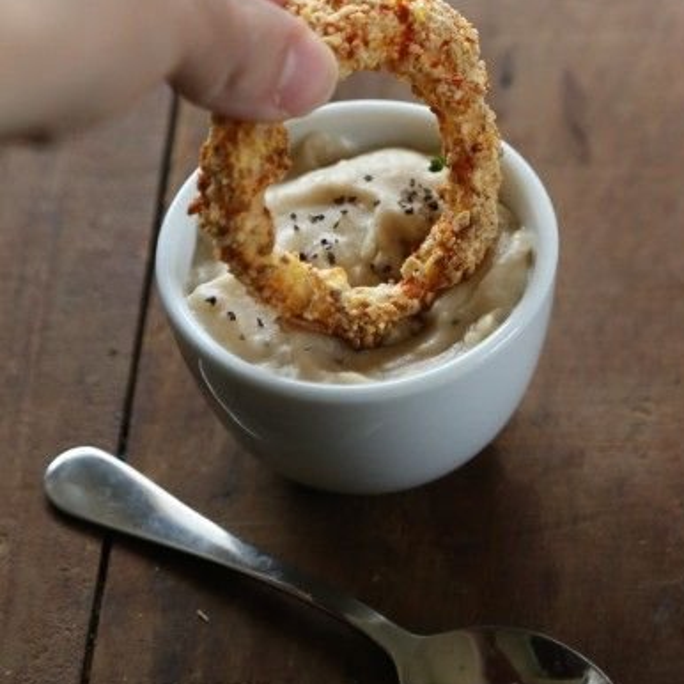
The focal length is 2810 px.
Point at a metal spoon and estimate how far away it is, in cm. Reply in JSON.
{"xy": [433, 670], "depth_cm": 51.2}
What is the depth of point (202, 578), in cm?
53.1
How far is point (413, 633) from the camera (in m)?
0.52
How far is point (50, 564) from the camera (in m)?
0.53
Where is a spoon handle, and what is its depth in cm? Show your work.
Pixel: (190, 532)
Edge pixels: (48, 465), (406, 638)
Size in the image = √((406 − 48)² + (638 − 465)²) = 398 px
True size ≈ 7.6 cm
Depth = focal length × true size ÷ size in the image = 2810 × 7.6 ÷ 398 = 53.7 cm
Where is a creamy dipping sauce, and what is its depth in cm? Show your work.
Pixel: (369, 252)
Edge pixels: (188, 295), (532, 241)
Size in the image = √((532 − 188)² + (295 − 241)²) = 348 px
True size ≈ 6.6 cm
Depth = focal length × true size ÷ size in the image = 2810 × 6.6 ÷ 348 = 53.3 cm
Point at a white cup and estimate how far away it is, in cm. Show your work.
Pixel: (373, 408)
Edge pixels: (238, 436), (553, 224)
Size in the image = √((553 − 238)² + (436 − 224)²) = 380 px
True size ≈ 6.9 cm
Depth = focal length × true size ÷ size in the image = 2810 × 6.9 ÷ 380 = 51.0 cm
